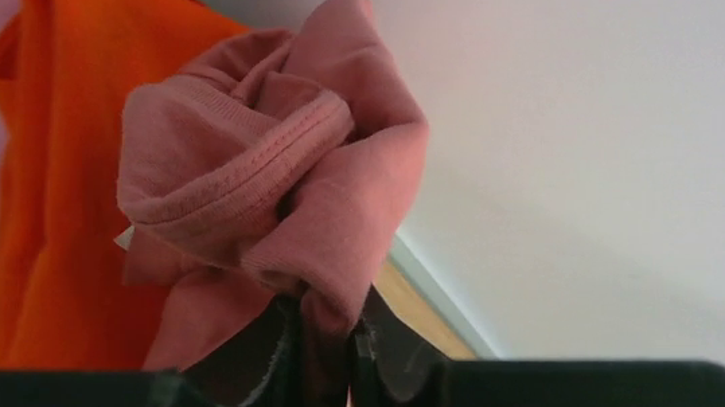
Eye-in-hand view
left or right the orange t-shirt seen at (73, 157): Left.
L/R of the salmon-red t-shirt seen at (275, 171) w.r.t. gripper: Left.
